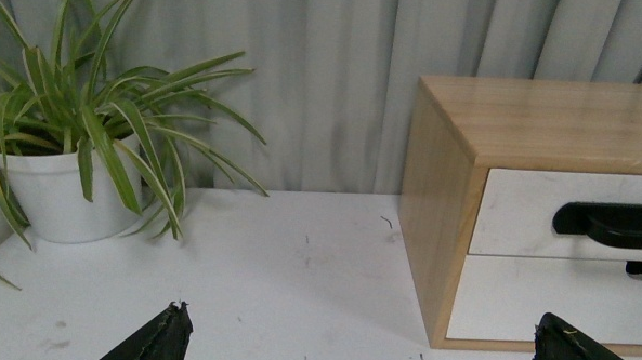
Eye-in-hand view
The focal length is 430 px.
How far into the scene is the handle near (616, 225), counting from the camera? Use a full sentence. The handle near (616, 225) lies at roughly 32.4 cm from the camera.
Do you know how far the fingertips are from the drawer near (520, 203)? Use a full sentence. The gap from the gripper tips to the drawer near (520, 203) is around 28.3 cm.
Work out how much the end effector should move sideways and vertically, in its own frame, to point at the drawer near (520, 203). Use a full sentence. The in-plane displacement from the gripper axis to the drawer near (520, 203) amounts to 15.2 cm right and 9.0 cm down.
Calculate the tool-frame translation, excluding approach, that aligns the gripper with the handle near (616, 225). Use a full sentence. Aligning the claw with the handle near (616, 225) in the gripper's own frame takes 21.8 cm right and 9.7 cm down.
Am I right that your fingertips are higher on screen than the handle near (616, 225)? No.
